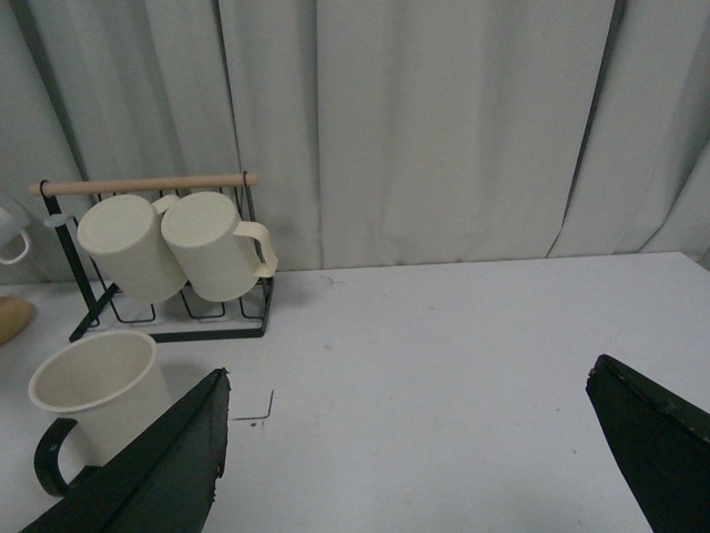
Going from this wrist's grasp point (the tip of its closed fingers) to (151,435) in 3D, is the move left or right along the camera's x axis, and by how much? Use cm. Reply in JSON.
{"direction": "left", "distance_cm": 4.3}

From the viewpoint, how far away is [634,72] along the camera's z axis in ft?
1.63

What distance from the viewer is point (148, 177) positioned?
54.5cm

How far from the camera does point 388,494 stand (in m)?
0.35

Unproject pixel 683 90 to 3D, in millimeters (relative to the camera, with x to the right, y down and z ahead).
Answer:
(388, -214, 517)

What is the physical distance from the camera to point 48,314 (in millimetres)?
571

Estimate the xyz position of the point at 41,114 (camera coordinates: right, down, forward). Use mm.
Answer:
(-351, -175, 488)

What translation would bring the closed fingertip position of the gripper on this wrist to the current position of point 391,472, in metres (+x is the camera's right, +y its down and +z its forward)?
(0.022, 0.144, 0.264)

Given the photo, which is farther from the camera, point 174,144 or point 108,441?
point 174,144

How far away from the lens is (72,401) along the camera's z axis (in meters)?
0.37

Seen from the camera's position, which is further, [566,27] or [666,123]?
[666,123]

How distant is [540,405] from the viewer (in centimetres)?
42.2

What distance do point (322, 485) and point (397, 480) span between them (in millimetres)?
61

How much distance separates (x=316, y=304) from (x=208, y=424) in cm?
49.0

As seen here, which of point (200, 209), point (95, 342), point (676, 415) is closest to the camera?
point (676, 415)

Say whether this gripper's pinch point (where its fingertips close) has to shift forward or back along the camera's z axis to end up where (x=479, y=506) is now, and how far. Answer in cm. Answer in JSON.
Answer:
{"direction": "forward", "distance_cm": 23.7}

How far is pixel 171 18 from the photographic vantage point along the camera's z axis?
435 millimetres

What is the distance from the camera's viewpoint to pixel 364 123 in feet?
1.69

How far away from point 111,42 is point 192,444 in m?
0.51

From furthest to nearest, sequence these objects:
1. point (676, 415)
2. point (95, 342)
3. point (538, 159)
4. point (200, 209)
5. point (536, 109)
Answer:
point (538, 159) → point (536, 109) → point (200, 209) → point (95, 342) → point (676, 415)

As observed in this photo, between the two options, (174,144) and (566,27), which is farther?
(174,144)

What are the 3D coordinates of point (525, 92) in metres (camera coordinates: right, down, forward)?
(0.196, -0.207, 0.508)

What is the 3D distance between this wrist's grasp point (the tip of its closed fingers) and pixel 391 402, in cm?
34.7

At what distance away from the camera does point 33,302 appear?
59.5 centimetres

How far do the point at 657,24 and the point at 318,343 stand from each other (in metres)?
0.51

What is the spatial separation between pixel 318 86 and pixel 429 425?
0.37m

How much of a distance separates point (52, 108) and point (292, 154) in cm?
27.3
